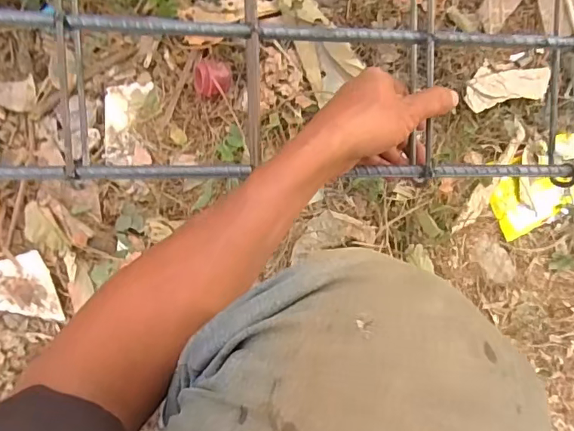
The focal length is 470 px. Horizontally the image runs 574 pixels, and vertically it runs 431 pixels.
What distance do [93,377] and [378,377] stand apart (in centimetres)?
17.5

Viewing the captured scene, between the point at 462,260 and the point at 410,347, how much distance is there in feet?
1.508

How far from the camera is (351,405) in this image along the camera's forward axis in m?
0.161

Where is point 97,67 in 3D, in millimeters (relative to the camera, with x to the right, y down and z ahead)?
(-215, -168, 534)

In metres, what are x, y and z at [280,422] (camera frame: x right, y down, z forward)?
(-0.002, 0.075, 0.173)

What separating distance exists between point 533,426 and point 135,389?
208mm

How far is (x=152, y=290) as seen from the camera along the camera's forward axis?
0.968 feet

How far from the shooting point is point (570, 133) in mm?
614

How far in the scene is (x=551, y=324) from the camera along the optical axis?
2.022 feet

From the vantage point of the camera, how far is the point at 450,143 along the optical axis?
0.594 meters

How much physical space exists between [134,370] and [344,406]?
0.527 ft

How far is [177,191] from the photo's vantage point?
54.3cm

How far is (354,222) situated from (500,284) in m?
0.209

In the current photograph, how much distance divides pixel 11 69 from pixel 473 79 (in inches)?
21.35

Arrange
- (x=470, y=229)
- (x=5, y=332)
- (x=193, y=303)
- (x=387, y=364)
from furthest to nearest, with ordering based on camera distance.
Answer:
1. (x=470, y=229)
2. (x=5, y=332)
3. (x=193, y=303)
4. (x=387, y=364)

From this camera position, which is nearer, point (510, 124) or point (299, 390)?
point (299, 390)

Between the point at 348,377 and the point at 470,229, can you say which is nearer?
the point at 348,377

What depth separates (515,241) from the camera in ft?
1.977

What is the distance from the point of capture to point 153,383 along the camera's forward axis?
0.284m

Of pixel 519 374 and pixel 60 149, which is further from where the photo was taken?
pixel 60 149

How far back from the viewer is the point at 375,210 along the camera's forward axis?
57.6 centimetres

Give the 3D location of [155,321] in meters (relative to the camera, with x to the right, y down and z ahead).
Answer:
(-0.081, 0.065, 0.289)

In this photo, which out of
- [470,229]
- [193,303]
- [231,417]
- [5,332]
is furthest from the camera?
[470,229]
